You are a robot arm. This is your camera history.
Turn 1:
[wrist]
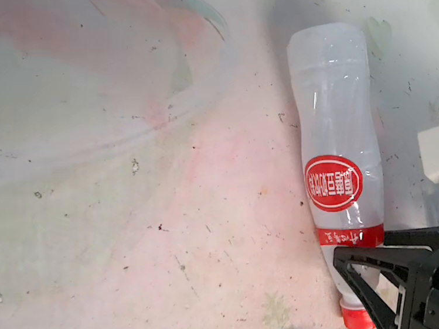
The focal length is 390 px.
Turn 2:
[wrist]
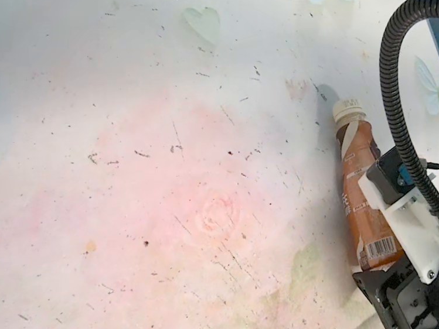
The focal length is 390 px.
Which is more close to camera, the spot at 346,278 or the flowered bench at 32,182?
flowered bench at 32,182

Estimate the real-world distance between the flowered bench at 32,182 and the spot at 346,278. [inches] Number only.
10.2

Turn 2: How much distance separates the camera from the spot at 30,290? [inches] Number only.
10.5

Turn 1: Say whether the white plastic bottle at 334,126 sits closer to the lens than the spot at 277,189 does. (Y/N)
Y.

